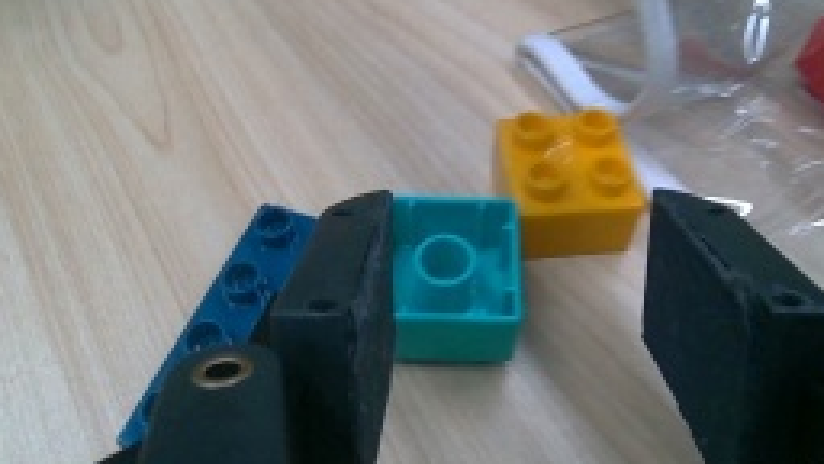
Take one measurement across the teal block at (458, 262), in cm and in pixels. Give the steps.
Physical size ≈ 3.7 cm
Edge pixels: (458, 198), (458, 362)
Size in the image = 362 - 198 = 164 px
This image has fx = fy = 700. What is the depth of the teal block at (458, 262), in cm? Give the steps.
Depth = focal length × physical size / size in the image = 700 × 3.7 / 164 = 15.8 cm
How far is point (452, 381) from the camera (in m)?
0.157
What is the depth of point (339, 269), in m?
0.080
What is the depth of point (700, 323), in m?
0.083
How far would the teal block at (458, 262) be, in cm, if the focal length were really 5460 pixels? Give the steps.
Depth = focal length × physical size / size in the image = 5460 × 3.7 / 164 = 123.2 cm
